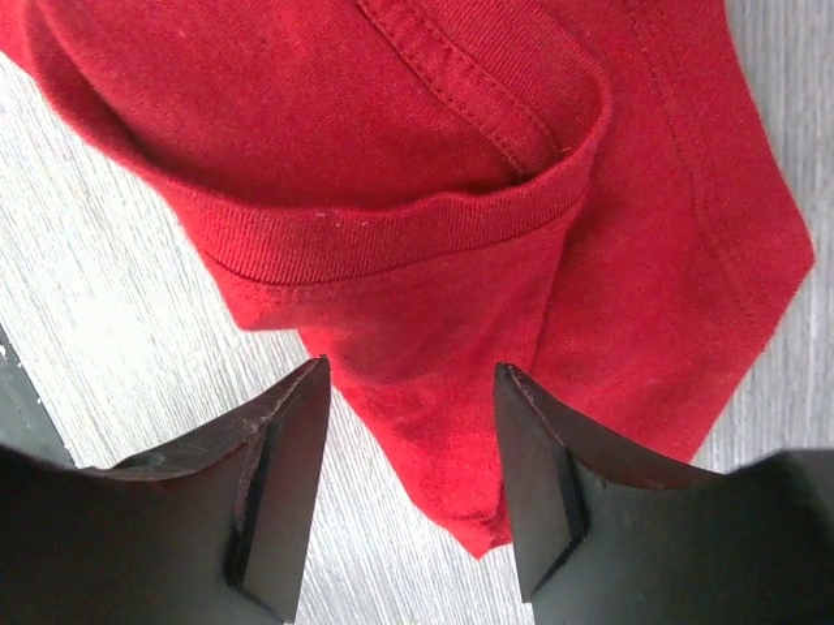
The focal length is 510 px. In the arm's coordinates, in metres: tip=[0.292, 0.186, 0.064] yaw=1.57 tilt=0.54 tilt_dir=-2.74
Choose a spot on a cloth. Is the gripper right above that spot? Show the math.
Cloth: at (447, 189)
Where the gripper would land: (415, 362)
Error right in the picture ≈ 0.013 m
Error up in the picture ≈ 0.055 m
Picture right, in the arm's axes = (cos(yaw), sin(yaw)) = (cos(1.57), sin(1.57)) = (0.001, 1.000)
Picture up, in the arm's axes = (-sin(yaw), cos(yaw)) = (-1.000, 0.001)
Move = error right × picture right + error up × picture up = 0.013 × (0.001, 1.000) + 0.055 × (-1.000, 0.001) = (-0.055, 0.013) m
New position = tip + move = (0.292, 0.186) + (-0.055, 0.013) = (0.237, 0.199) m
Distance to move = √((-0.055)² + 0.013²) = 0.057 m
Lined up (within 0.02 m)? 0.057 ≥ 0.02, so no
